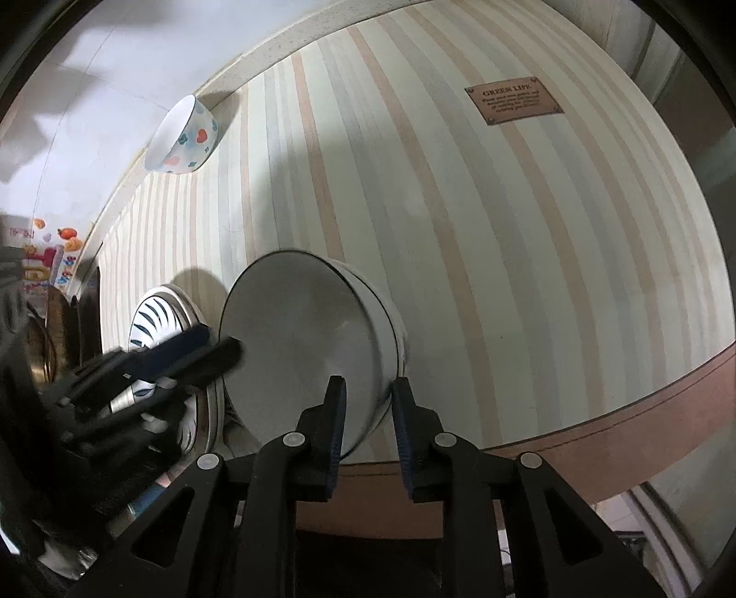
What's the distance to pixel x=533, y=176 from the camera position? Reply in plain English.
16.9cm, roughly.
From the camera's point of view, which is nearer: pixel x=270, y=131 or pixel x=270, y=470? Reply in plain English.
Closer: pixel x=270, y=470
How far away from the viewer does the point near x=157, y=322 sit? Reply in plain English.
It's about 24.9cm away.
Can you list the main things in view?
Grippers, plates, a patterned bowl, a striped tabletop, a small plaque
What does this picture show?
A dark gripper holds the edge of a pale round plate above a striped tabletop, with a patterned bowl and more dishes nearby.
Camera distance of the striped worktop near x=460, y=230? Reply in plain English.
19.0cm, roughly.
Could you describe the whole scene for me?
A wide-angle view looks down on a table with a striped surface and a brown border, where a black gripper has its fingers at the rim of a pale round plate. Another dark gripper reaches in from the left near some patterned dishes, and a white bowl with colourful shapes sits near the far edge. A small brown plaque reading "Green Life" appears on the striped surface.
